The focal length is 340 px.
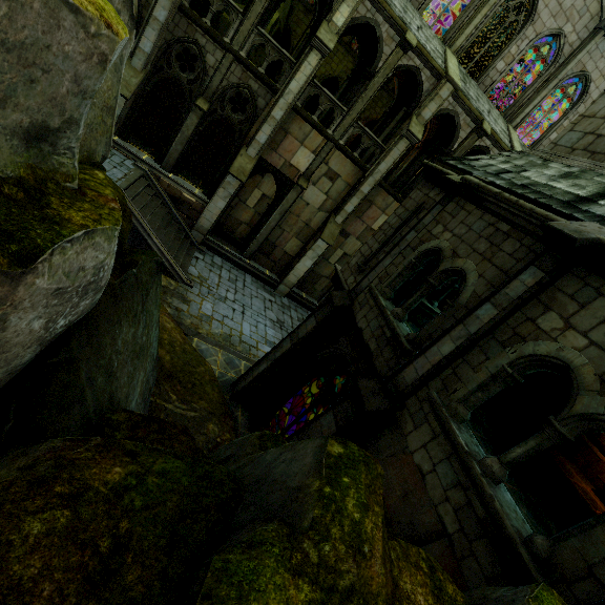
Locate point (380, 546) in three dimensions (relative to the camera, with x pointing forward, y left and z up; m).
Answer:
(2.79, -0.62, -1.96)

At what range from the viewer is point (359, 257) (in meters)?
11.0

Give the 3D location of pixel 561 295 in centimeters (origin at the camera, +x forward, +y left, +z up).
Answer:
(535, -397, 11)

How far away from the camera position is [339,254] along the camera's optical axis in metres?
21.0

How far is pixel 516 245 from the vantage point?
6.42 meters

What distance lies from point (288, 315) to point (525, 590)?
16708 millimetres

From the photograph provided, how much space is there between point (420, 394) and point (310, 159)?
48.0 feet

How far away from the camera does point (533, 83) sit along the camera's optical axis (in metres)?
19.9

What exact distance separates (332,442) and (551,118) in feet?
111

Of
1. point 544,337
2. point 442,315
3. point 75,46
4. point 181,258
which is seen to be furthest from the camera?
point 181,258

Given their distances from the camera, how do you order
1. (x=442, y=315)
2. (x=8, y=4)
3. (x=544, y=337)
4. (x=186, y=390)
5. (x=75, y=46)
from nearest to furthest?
1. (x=8, y=4)
2. (x=75, y=46)
3. (x=544, y=337)
4. (x=442, y=315)
5. (x=186, y=390)

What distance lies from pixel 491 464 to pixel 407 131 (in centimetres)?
1611

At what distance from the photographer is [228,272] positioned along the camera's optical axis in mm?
18577

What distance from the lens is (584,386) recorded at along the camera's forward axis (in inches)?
180

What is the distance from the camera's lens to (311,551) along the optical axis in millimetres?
2526

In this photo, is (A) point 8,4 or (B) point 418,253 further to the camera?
(B) point 418,253

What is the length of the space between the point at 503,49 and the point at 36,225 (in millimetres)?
24991

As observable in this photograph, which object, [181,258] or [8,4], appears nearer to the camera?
[8,4]

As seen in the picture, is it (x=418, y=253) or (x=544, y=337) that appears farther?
(x=418, y=253)

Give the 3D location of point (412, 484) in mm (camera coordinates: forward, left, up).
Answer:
(5776, -1813, -3027)

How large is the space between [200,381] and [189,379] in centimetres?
48

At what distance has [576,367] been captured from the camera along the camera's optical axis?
4749 millimetres

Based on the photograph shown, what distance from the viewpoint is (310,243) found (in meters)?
19.8
